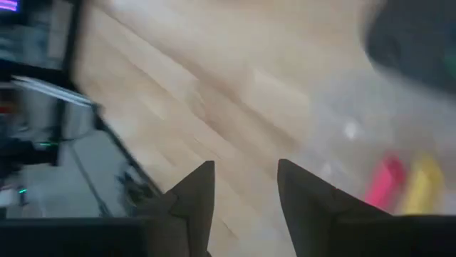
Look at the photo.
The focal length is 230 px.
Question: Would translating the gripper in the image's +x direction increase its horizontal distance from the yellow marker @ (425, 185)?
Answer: no

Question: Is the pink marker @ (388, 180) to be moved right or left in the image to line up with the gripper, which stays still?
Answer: left

